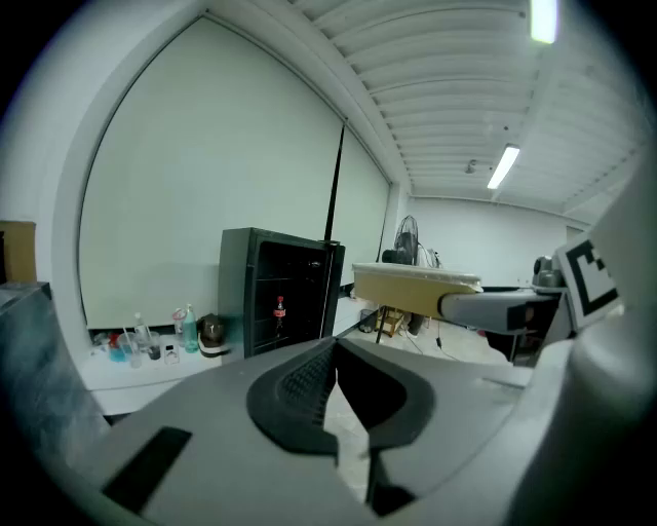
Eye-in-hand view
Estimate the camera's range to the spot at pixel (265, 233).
approximately 0.44 metres
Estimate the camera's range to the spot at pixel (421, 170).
approximately 2.68 metres
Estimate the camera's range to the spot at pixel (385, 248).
approximately 2.92 metres
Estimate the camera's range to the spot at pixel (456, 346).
approximately 1.66 metres
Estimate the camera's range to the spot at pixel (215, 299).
approximately 0.79 metres
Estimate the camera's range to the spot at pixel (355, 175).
approximately 1.84 metres
